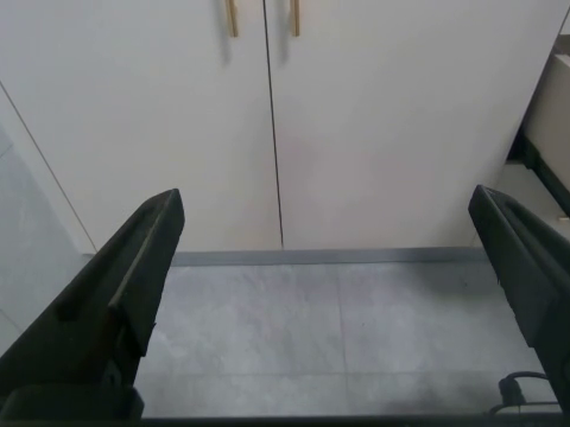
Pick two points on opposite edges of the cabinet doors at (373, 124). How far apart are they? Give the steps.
Physical span: about 41.2 cm
Opposite edges: (274, 124), (518, 124)
Apparent span = 518 - 274 = 244 px
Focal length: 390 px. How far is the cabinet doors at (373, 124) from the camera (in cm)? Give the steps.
Depth = focal length * physical span / apparent span = 390 * 41.2 / 244 = 65.9 cm
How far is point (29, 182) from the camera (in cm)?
67.3
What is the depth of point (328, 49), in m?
0.549
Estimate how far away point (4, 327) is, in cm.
60.5
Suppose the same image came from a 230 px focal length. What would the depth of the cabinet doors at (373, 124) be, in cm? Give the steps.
Depth = focal length * physical span / apparent span = 230 * 41.2 / 244 = 38.8 cm
